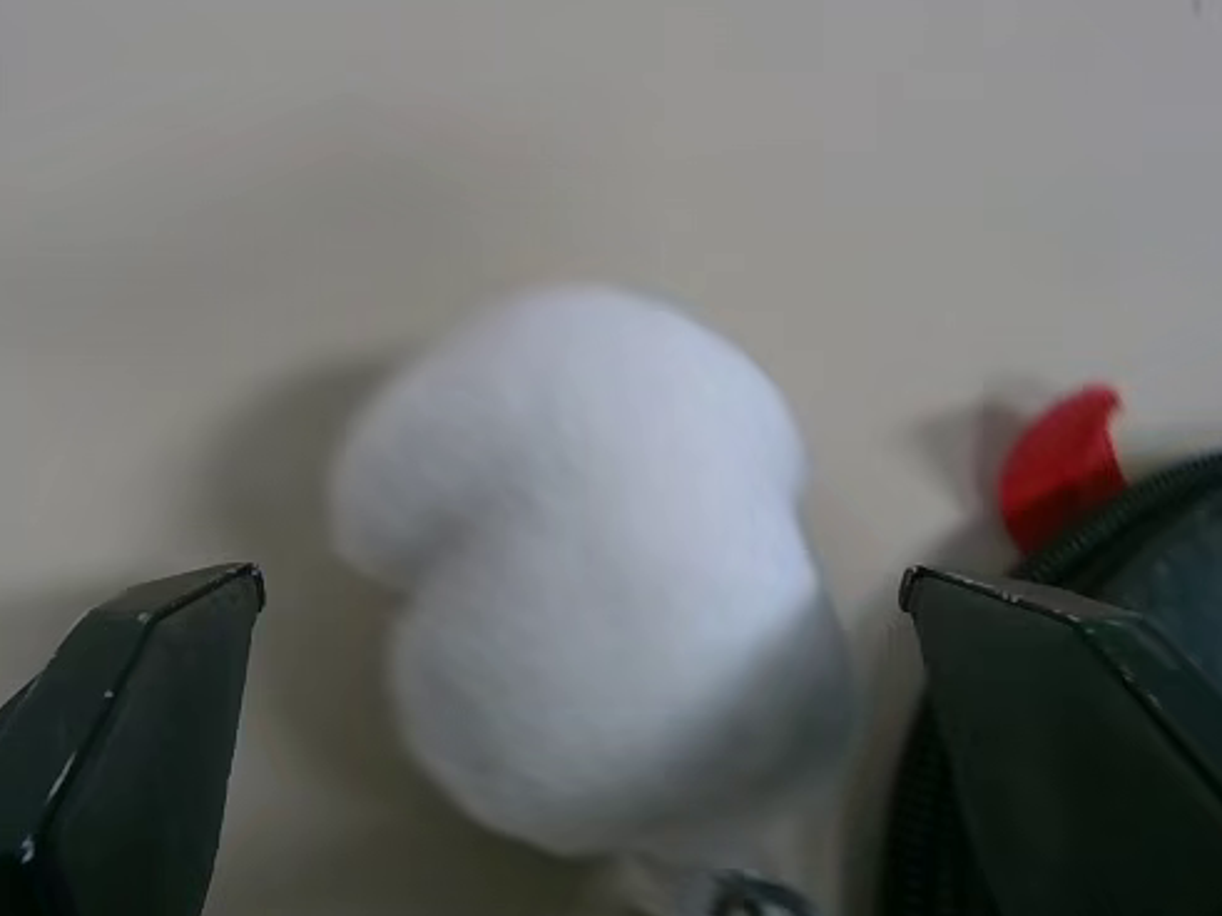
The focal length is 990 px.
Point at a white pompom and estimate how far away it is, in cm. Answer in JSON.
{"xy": [581, 561], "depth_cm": 9.1}
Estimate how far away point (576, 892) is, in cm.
11.1
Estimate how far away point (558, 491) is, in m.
0.092
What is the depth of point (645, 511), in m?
0.091
